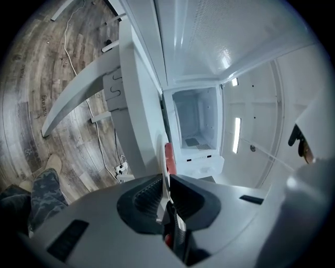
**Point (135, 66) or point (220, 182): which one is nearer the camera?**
point (135, 66)

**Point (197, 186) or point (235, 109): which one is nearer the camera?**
point (197, 186)

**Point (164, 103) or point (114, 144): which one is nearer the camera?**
point (164, 103)

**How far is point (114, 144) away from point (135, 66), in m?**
1.029 m

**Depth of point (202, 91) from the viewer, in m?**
0.351 m

